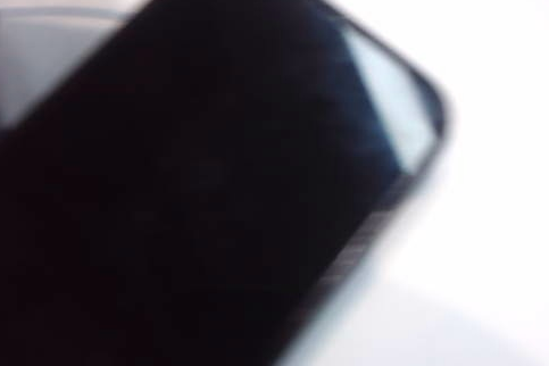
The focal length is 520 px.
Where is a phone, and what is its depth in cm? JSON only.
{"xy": [130, 250], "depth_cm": 11.9}
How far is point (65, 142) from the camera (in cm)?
12.9
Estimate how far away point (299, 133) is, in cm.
12.7
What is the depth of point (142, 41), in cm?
13.7
